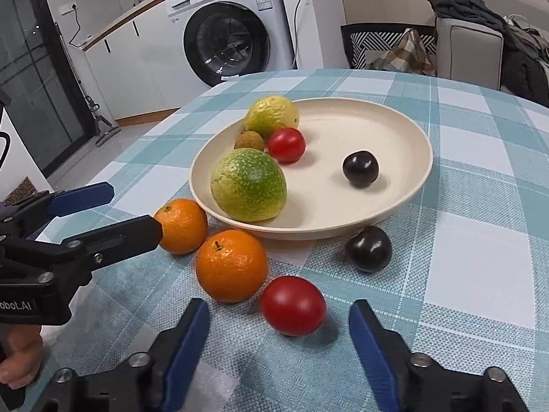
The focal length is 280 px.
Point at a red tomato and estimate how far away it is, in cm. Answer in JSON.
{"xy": [293, 306], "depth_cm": 12.3}
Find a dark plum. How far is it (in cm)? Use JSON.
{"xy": [369, 248], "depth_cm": 14.2}
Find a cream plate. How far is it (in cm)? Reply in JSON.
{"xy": [401, 128], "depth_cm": 21.9}
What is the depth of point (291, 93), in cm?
38.1
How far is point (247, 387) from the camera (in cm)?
12.4
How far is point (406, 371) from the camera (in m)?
0.070
